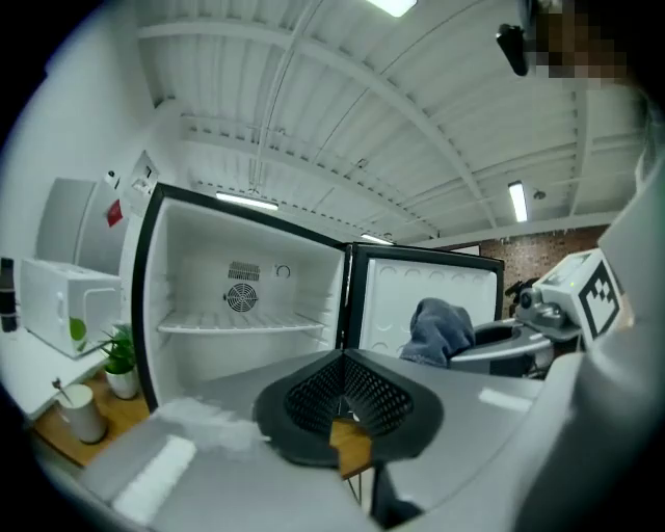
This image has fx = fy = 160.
Between pixel 403,198 and pixel 319,241, the one lying at greater depth is pixel 403,198.
Pixel 304,272 and pixel 467,204 differ in depth, and the closer of them is pixel 304,272.
The camera is separated from pixel 425,193 by 244.3 cm.
The distance between the camera and pixel 461,269 comes out to 32.4 cm.
Looking through the camera, pixel 378,326 is about 34.8 cm away.
Pixel 461,269 and pixel 378,326 sit about 24.6 cm from each other.
Pixel 304,272 lies at a distance from pixel 319,241 of about 18.2 cm.
